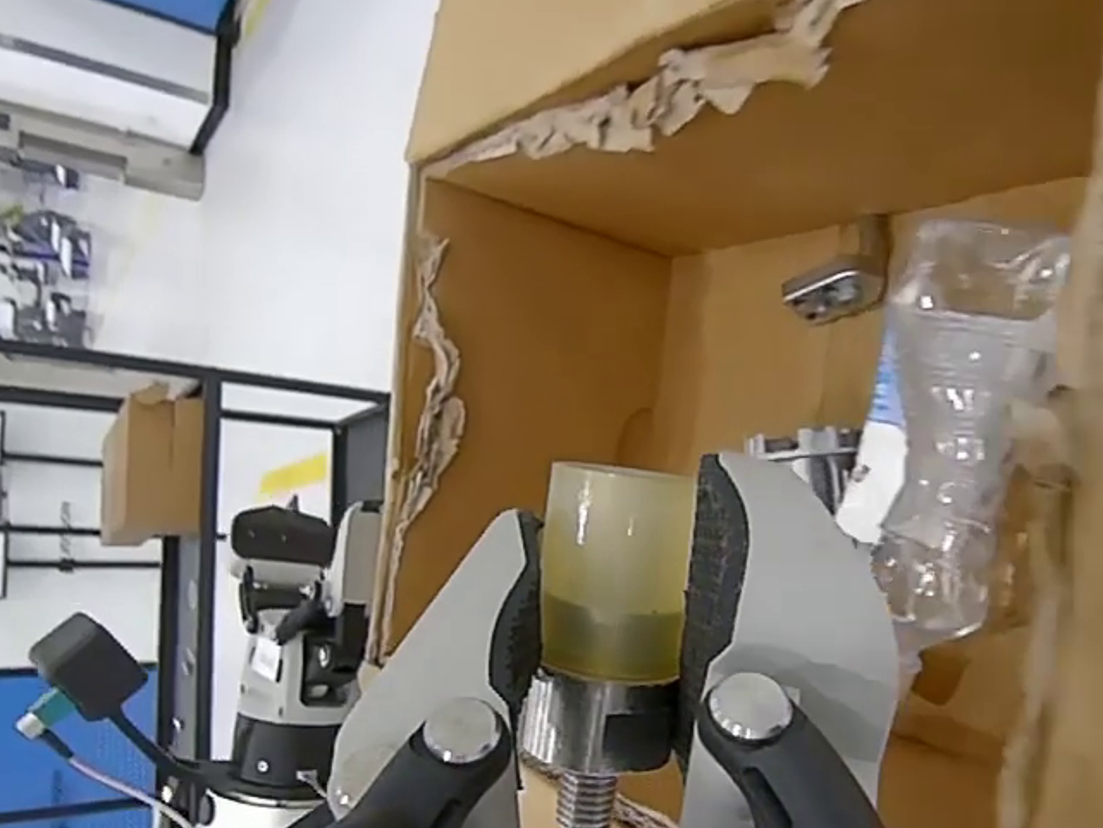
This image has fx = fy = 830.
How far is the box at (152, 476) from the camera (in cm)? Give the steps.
Actual size ~ 22.8 cm
Opposite edges: (151, 537), (154, 385)
Apparent size = sqrt((154 - 151)**2 + (537 - 385)**2) = 152 px
Distance = focal length * actual size / apparent size = 830 * 22.8 / 152 = 124.5 cm
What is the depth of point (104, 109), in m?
4.094
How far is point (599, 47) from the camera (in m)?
0.259
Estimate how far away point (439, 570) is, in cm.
38.4
